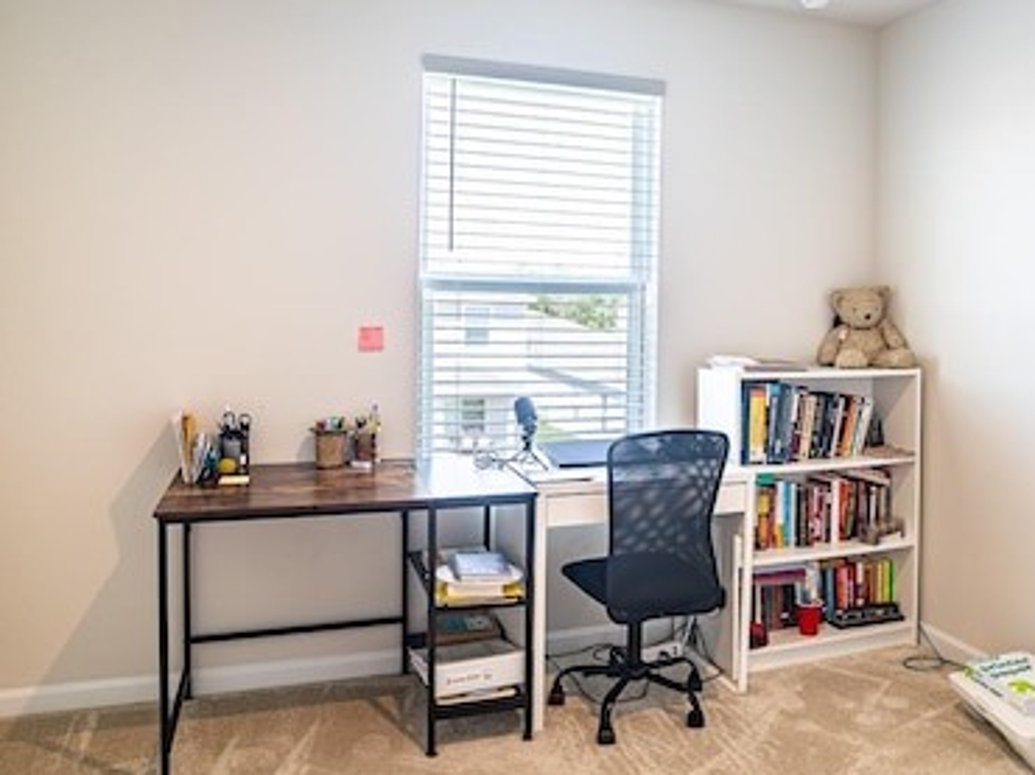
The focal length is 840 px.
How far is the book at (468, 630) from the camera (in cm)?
287.1
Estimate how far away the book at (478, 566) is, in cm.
277.9
